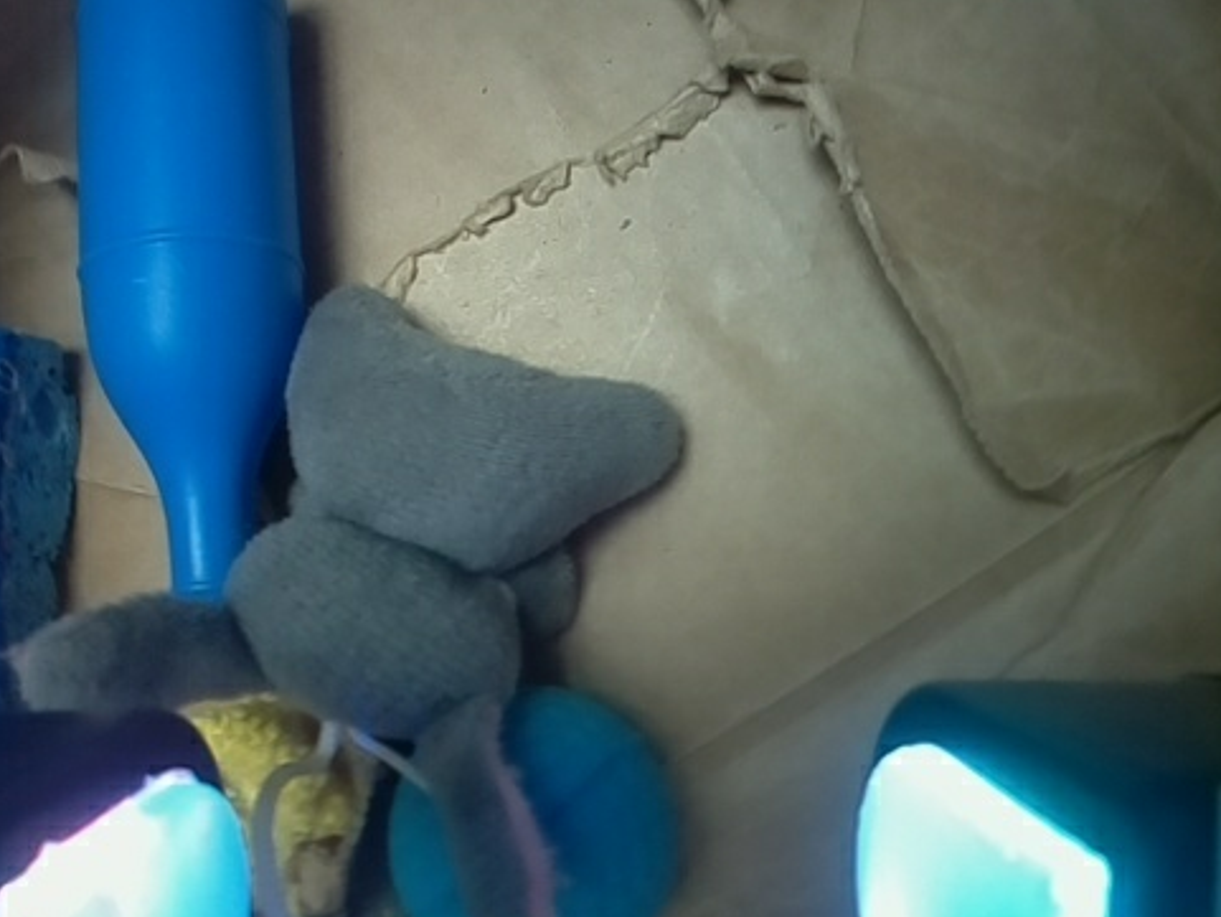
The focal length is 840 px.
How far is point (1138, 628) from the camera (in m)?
0.12
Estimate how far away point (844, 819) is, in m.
0.13
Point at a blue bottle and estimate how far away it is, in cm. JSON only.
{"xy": [191, 242], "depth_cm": 11.8}
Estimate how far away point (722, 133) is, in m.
0.13
